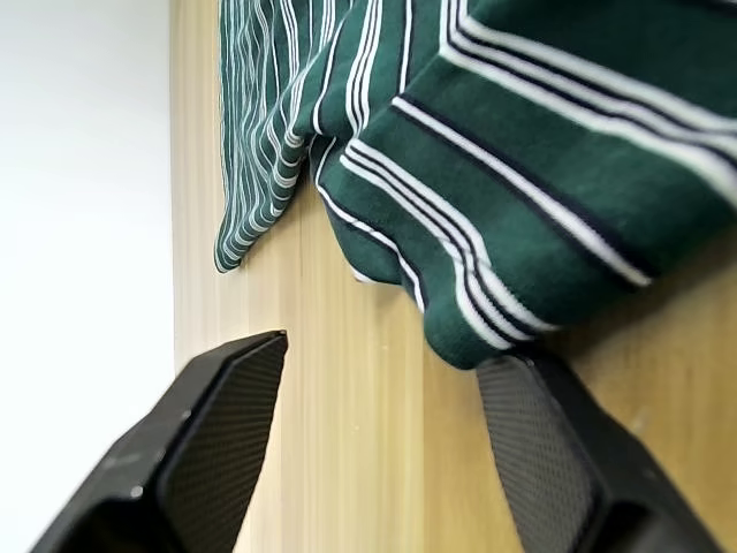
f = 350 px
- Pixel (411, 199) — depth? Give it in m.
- about 0.092 m
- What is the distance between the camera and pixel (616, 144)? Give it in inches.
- about 2.4 in
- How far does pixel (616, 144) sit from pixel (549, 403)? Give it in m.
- about 0.047 m
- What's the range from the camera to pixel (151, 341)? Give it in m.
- about 0.630 m
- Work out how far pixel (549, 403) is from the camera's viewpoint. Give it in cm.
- about 6.1 cm
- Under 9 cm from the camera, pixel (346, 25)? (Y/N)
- N
